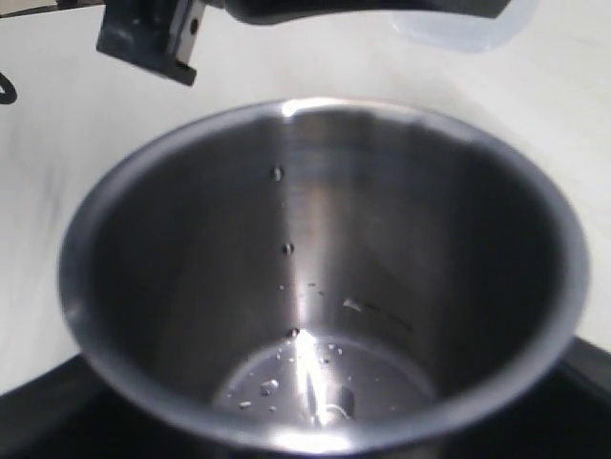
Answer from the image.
Does the spot at column 23, row 26 fall at a range of less than 0.7 metres from the camera? True or false?
Answer:
True.
In this picture, how far from the camera is the spot at column 28, row 50 in m? Leave out the unit.
Answer:
0.360
Which is more close to camera, the spot at column 593, row 272 or the spot at column 249, row 47?
Answer:
spot at column 593, row 272
What's the camera depth reading for the spot at column 307, row 202 in m? Leave out the unit.
Answer:
0.115
What depth does the camera see the spot at column 522, row 72 at in m? Leave out the unit.
Answer:
0.298
What's the camera's distance to the spot at column 113, row 84 in m? Leave out the unit.
Answer:
0.306
Distance of the spot at column 113, row 84 relative to the spot at column 307, row 202 in m? Leave out the unit.
Answer:
0.241
